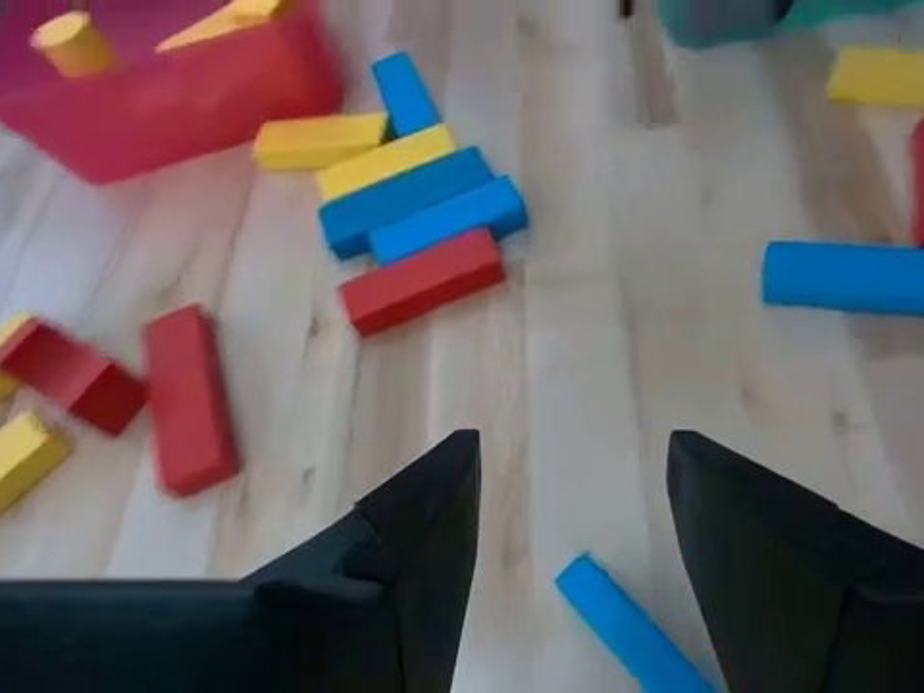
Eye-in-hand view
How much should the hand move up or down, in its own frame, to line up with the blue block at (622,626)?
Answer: 9.0 centimeters down
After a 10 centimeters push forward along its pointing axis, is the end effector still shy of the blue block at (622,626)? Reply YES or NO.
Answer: NO
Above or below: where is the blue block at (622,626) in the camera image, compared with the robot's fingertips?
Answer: below
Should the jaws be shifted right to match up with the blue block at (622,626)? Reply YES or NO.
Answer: YES
